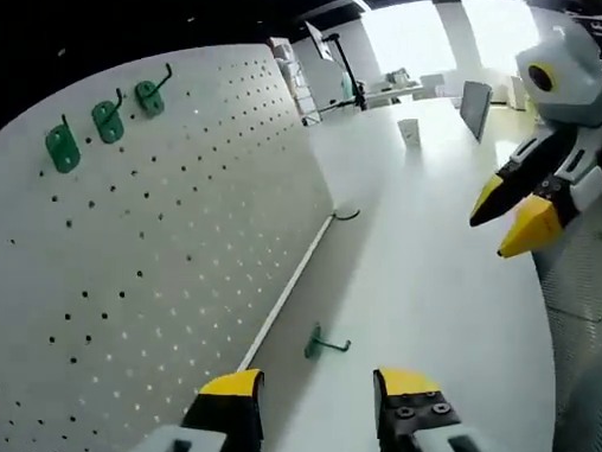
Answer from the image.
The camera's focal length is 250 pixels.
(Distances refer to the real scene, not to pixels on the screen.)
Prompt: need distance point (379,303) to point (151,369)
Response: Close to 26.7 centimeters.

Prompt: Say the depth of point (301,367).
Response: Estimated at 25.0 centimeters.

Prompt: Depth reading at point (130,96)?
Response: It's roughly 18.1 centimeters from the lens.

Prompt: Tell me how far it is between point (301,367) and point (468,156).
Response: They're about 61.7 centimeters apart.

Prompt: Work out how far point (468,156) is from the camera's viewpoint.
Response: Estimated at 52.6 centimeters.

